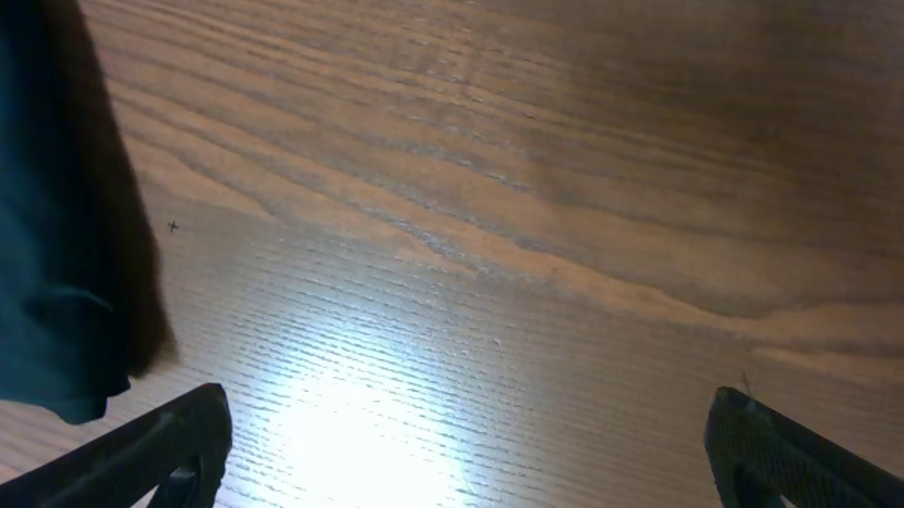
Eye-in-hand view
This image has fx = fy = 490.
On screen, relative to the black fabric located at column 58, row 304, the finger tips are lower.
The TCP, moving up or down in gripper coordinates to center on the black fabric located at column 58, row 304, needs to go 0.056 m down.
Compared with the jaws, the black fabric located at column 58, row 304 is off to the left.
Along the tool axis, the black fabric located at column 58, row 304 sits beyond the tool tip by 0.137 m.
